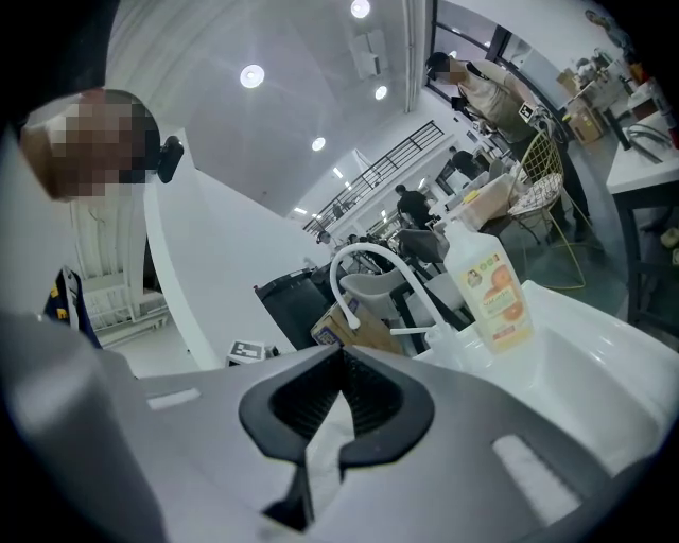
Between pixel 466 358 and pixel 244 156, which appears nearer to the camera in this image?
pixel 466 358

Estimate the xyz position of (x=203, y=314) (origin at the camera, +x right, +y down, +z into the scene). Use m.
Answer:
(-0.379, 0.127, 0.344)

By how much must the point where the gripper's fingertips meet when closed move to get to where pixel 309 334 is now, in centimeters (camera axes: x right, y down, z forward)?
(-18.1, 32.2, 74.2)

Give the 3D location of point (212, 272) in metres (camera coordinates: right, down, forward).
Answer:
(-0.424, 0.014, 0.438)

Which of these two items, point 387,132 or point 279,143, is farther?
point 387,132

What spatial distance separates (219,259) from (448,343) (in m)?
0.70

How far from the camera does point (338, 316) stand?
0.81 m

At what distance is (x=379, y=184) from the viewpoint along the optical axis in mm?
4994

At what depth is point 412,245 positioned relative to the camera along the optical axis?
129.7cm

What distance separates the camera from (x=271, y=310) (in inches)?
33.58

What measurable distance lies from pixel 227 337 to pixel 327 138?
5717mm

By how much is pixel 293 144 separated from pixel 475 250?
527.2 cm

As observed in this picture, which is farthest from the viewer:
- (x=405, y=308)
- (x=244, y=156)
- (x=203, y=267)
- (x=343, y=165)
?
(x=343, y=165)

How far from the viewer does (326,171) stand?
5.36 metres

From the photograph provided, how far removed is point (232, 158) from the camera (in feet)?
10.13

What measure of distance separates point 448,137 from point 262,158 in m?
5.71

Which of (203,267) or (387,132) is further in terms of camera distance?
(387,132)

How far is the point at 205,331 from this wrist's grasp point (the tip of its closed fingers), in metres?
0.43

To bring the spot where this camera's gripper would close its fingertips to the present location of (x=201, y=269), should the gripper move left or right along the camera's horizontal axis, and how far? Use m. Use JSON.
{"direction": "left", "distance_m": 0.437}

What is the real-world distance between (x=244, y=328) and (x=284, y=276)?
20.60 inches

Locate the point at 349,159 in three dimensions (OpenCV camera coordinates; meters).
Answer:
(0.244, -3.917, 5.137)

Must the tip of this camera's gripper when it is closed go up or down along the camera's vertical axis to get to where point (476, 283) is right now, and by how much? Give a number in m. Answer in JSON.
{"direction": "up", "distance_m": 0.028}

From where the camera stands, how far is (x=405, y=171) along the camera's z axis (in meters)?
4.62

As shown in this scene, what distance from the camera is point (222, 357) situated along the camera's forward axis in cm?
32.2

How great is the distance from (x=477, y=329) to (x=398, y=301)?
31.1 centimetres

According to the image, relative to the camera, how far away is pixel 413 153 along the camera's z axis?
4.41 meters

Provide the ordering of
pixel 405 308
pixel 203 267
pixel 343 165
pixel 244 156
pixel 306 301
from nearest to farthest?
pixel 203 267 → pixel 405 308 → pixel 306 301 → pixel 244 156 → pixel 343 165
